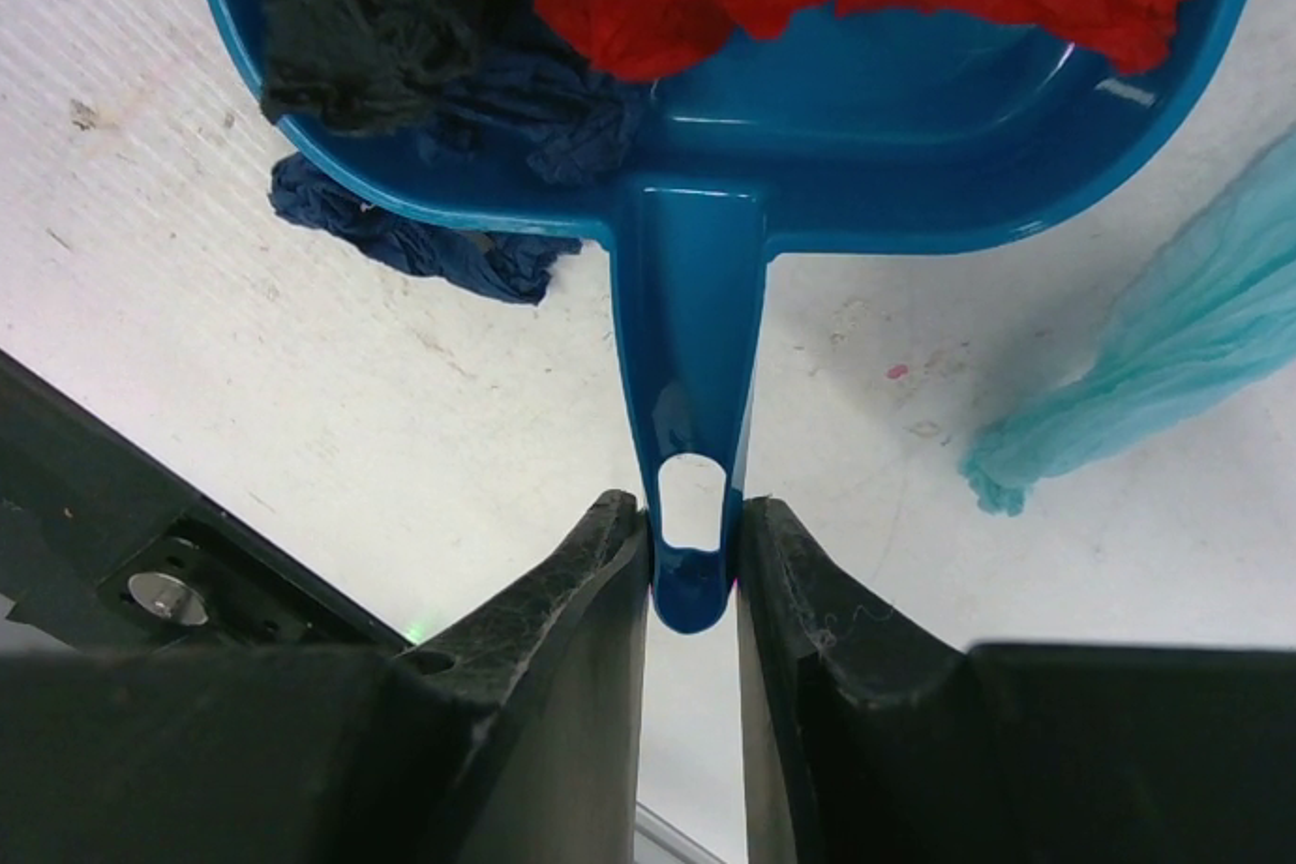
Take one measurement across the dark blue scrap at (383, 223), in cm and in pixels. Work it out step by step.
Real span ≈ 6.3 cm
Opposite edges: (270, 189), (548, 274)
Span in the image = √((548 - 270)² + (274 - 189)²) = 291 px
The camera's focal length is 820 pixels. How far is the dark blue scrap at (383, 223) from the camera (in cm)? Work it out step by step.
Depth = focal length · real span / span in the image = 820 · 6.3 / 291 = 17.8 cm
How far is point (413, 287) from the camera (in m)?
0.210
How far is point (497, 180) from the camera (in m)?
0.108
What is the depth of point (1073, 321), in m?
0.192
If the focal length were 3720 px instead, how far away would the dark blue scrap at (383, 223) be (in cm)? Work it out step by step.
Depth = focal length · real span / span in the image = 3720 · 6.3 / 291 = 80.5 cm
